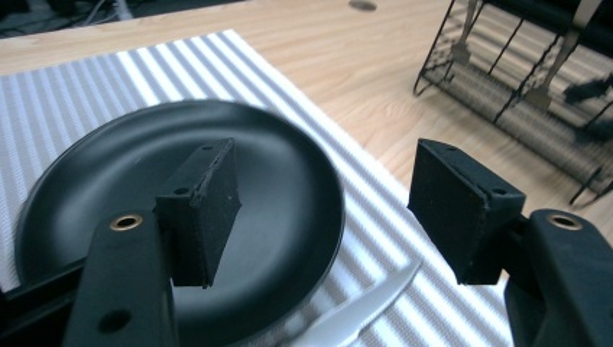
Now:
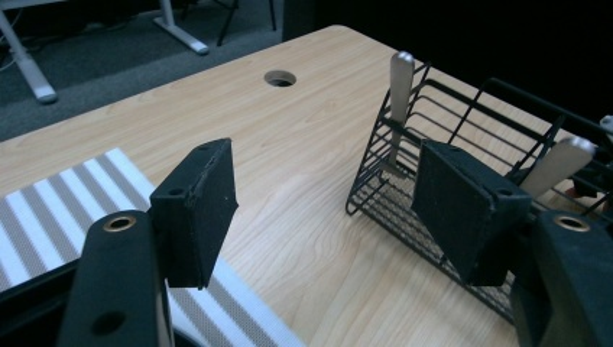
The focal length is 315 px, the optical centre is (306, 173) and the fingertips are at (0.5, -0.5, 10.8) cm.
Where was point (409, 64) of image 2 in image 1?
out of view
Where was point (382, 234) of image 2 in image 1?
[444, 111]
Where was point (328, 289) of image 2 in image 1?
[395, 134]
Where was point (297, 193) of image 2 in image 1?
[373, 76]
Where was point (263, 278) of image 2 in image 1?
[344, 118]
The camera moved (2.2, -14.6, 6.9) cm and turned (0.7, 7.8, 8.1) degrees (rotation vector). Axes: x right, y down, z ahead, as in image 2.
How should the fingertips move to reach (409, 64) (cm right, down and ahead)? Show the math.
In image 1: out of view, so can't triangulate
Depth by eye: about 16.2 cm
Right of the camera = (x - centre x) * depth / focal length = (409 - 306) * 16.2 / 315 = 5.3 cm
Down from the camera = (y - centre y) * depth / focal length = (64 - 173) * 16.2 / 315 = -5.6 cm
From the fingertips = (right, down, depth) - fingertips = (5.3, -5.6, 16.2) - (0.5, -0.5, 10.8) = (4.8, -5.1, 5.4) cm
Is that point where the fingertips would close? no
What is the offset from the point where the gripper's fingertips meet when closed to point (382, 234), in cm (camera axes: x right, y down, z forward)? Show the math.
In image 1: (444, 111)
Lens distortion: small
Without the rotation = (444, 111) rotated by (-0.7, -7.8, -8.1) degrees = (386, 103)
Disparity in y = 103 - 234 = -131 px
Pixels from centre = 103 - 173 = -70 px
Depth = (focal length * move down - pixels from centre * move ahead) / disparity = (315 * (-14.6) - (-70) * 6.9) / (-131) = (-4599 - (-483)) / (-131) = -4116 / (-131) = 31.4 cm
Right of the camera = (x - centre x) * depth / focal length = (382 - 306) * 31.4 / 315 = 7.6 cm
Down from the camera = (y - centre y) * depth / focal length = (234 - 173) * 31.4 / 315 = 6.1 cm
From the fingertips = (right, down, depth) - fingertips = (7.6, 6.1, 31.4) - (0.5, -0.5, 10.8) = (7.1, 6.6, 20.6) cm
Is that point where the fingertips would close? no
